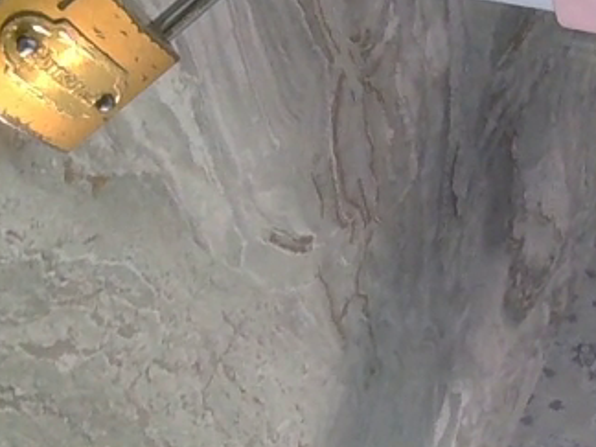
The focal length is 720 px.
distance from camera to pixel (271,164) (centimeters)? 19.1
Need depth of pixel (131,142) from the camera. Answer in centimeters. 14.9
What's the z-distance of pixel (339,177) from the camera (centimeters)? 22.2
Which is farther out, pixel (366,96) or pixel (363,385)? pixel (363,385)
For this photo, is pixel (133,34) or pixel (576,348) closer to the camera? pixel (133,34)
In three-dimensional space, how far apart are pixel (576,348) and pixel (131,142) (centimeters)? 65.5
